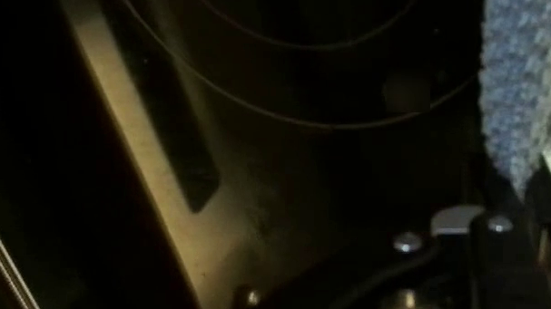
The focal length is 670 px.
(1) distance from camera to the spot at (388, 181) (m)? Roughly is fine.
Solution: ~0.32 m.
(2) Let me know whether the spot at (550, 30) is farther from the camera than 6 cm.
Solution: Yes.
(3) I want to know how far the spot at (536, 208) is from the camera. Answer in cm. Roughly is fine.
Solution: ~14 cm.
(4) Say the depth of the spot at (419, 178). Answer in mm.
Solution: ~307 mm.
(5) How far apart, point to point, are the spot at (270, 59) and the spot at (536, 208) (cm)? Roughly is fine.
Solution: ~20 cm.
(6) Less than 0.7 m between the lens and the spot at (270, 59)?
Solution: Yes.
